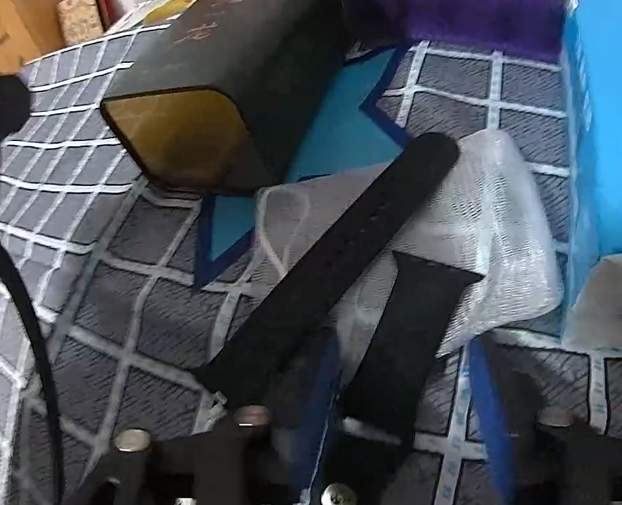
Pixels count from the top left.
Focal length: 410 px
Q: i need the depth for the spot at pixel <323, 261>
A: 14 centimetres
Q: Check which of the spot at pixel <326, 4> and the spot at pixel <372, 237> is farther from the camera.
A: the spot at pixel <326, 4>
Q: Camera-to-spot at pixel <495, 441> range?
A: 7 centimetres
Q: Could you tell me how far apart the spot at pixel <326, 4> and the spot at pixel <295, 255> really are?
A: 12 centimetres
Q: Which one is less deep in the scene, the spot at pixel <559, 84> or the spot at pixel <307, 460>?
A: the spot at pixel <307, 460>
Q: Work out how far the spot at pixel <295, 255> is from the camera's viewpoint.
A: 15 centimetres
